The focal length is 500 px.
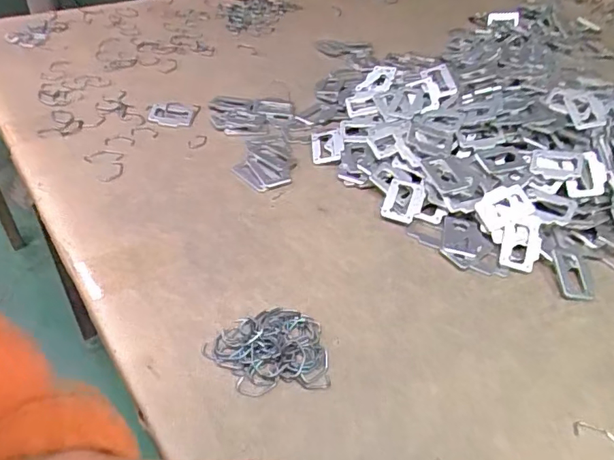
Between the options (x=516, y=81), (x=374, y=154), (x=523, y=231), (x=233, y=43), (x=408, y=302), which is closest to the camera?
(x=408, y=302)

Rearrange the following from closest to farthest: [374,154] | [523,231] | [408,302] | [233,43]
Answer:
1. [408,302]
2. [523,231]
3. [374,154]
4. [233,43]

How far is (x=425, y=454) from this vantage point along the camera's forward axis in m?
0.349

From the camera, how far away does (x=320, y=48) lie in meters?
0.805

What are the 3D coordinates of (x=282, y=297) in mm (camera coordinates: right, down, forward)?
(-22, 59, 433)

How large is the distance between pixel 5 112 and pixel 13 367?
18.85 inches

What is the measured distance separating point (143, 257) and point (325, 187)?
21.0 cm

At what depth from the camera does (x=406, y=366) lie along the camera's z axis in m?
0.399

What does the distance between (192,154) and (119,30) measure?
332 millimetres

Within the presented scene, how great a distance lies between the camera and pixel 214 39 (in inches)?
31.11

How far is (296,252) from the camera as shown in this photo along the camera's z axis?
472 millimetres

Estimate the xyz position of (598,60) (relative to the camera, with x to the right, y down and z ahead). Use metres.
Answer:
(0.537, -0.312, 0.918)

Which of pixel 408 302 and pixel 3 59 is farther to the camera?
pixel 3 59

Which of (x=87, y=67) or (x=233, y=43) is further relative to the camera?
(x=233, y=43)

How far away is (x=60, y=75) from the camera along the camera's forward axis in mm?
656

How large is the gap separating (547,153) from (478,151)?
0.075m

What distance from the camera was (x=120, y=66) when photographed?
0.682 m

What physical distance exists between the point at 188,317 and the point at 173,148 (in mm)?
237

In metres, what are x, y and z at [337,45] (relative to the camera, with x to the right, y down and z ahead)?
(0.050, -0.300, 0.809)

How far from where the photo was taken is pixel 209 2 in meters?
0.901

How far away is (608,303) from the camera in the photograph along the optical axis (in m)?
0.471

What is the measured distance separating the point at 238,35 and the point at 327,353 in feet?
1.994

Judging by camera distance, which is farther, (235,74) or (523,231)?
(235,74)
